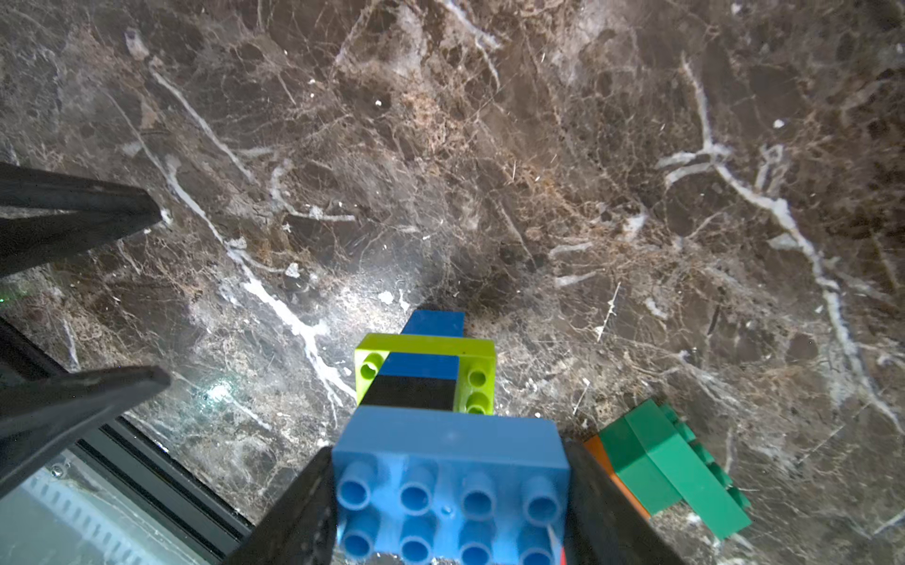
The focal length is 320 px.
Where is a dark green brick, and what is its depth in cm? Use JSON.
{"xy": [657, 454], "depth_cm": 16.6}
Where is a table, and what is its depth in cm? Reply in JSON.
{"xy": [490, 146], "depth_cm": 17.5}
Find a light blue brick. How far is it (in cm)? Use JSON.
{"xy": [450, 439], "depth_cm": 9.0}
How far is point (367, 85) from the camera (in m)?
0.176
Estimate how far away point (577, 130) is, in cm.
16.8
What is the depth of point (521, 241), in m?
0.183
